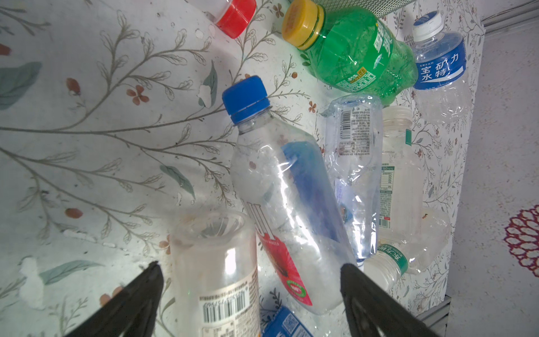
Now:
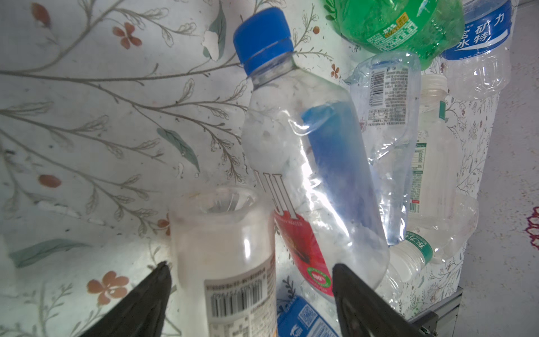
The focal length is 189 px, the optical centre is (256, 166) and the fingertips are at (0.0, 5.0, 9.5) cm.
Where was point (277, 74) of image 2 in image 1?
[256, 124]
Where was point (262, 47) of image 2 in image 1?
[244, 106]
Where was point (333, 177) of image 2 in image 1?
[302, 206]
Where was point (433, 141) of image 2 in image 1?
[400, 164]
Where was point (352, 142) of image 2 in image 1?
[316, 178]
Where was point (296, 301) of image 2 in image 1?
[281, 311]
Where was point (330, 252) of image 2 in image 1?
[304, 267]
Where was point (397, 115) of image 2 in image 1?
[362, 147]
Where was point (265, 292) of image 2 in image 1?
[247, 301]
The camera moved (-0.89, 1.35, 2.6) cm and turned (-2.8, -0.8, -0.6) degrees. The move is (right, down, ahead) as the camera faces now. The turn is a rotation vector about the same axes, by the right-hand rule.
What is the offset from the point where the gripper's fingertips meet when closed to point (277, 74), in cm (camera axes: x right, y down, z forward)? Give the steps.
In image 1: (256, 124)
Lens distortion: small
Corrected for the turn = (256, 124) rotated by (2.8, 0.8, 0.6) degrees = (259, 114)
Shift in y = 114 - 74 = 40 px
Pixels from centre = 114 - 166 = -52 px
Depth = (focal length * move down - pixels from centre * move ahead) / shift = (189 * 1.35 - (-52) * 2.6) / 40 = (255.15 - (-135.2)) / 40 = 390.35 / 40 = 9.8 cm
Right of the camera: about 1.1 cm
Down from the camera: about -4.5 cm
Offset = (right, down, depth) - fingertips = (1.1, -4.5, 9.8) - (0.0, 5.0, 9.5) = (1.1, -9.5, 0.3) cm
If I closed now, would that point be between the fingertips? no
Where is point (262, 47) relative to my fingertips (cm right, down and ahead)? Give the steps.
In image 1: (244, 106)
Lens distortion: small
Corrected for the turn = (244, 106) rotated by (2.8, 0.8, 0.6) degrees = (247, 96)
Shift in y = 96 - 47 = 49 px
Pixels from centre = 96 - 166 = -70 px
Depth = (focal length * move down - pixels from centre * move ahead) / shift = (189 * 1.35 - (-70) * 2.6) / 49 = (255.15 - (-182)) / 49 = 437.15 / 49 = 8.9 cm
Right of the camera: about 0.3 cm
Down from the camera: about -5.3 cm
Offset = (right, down, depth) - fingertips = (0.3, -5.3, 8.9) - (0.0, 5.0, 9.5) = (0.3, -10.3, -0.6) cm
If I closed now, would that point be between the fingertips? no
